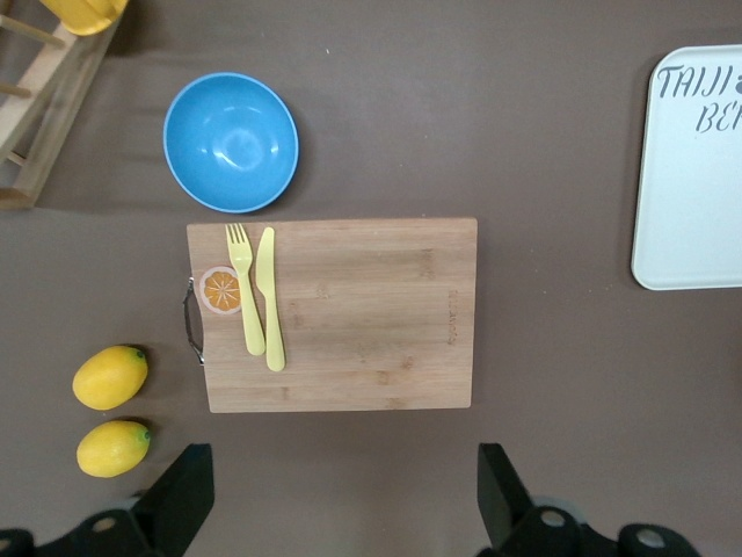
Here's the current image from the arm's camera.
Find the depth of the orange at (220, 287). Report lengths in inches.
approximately 20.4 in

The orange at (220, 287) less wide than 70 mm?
yes

